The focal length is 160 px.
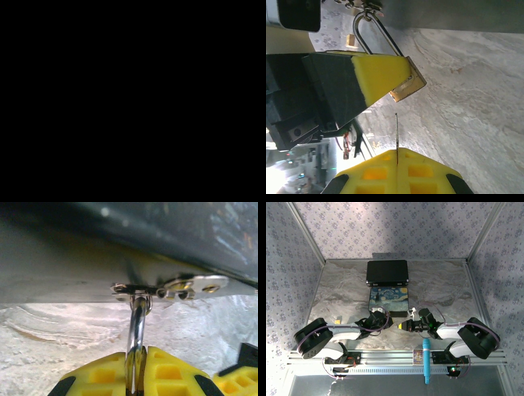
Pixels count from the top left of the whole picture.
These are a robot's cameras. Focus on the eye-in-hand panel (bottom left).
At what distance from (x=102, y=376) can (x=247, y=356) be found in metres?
0.154

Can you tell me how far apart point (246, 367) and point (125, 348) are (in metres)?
0.101

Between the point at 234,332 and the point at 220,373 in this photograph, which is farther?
the point at 234,332

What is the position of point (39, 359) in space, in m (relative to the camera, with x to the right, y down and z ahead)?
(-0.054, 0.035, 0.092)

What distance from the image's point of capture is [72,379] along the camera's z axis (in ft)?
0.201

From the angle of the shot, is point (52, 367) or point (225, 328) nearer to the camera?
point (52, 367)

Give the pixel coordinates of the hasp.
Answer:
(177, 288)

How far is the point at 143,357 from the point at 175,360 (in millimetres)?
16

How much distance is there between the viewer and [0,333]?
8.1cm

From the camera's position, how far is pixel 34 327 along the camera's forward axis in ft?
0.300

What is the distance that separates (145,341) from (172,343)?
46mm

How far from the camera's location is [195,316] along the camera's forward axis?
0.219 metres

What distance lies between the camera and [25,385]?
87 mm

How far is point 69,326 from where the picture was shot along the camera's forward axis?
0.105 metres

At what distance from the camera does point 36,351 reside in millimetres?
91

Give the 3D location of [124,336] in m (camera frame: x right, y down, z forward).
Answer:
(-0.006, 0.031, 0.135)

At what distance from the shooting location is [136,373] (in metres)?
0.068

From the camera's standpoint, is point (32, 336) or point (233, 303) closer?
point (32, 336)
